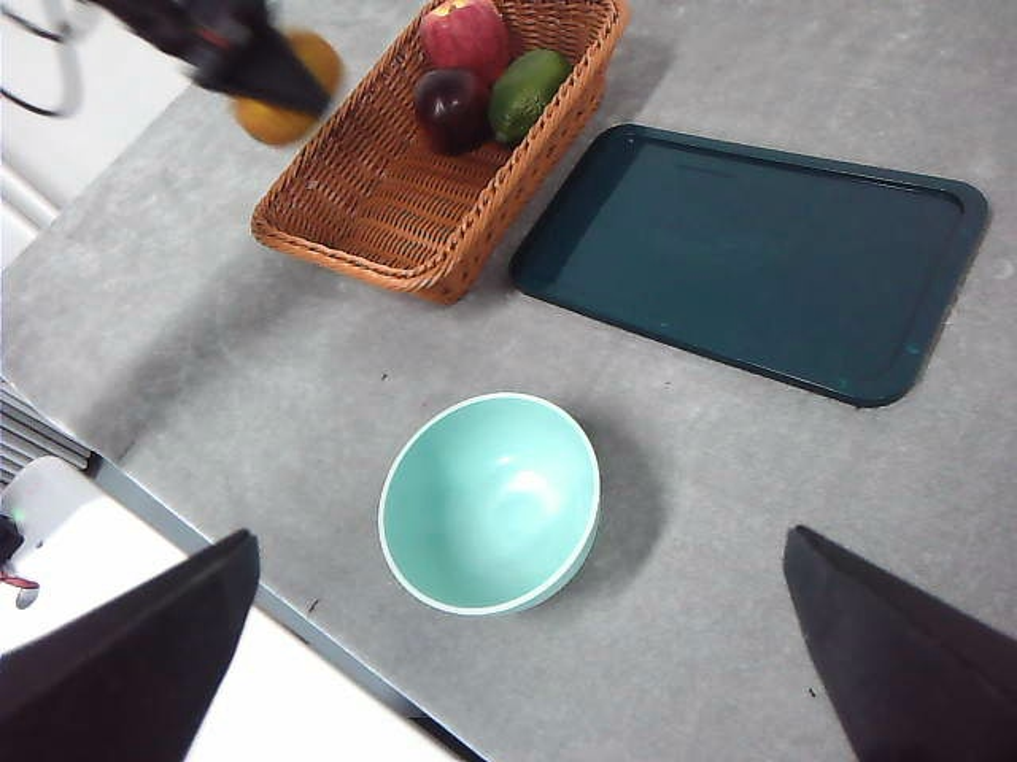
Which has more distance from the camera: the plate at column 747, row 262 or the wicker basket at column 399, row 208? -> wicker basket
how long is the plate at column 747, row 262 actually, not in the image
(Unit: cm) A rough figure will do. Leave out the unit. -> 27
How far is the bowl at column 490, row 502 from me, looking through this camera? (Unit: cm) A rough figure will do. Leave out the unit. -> 42
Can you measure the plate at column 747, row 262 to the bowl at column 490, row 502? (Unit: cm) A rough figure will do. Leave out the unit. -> 22
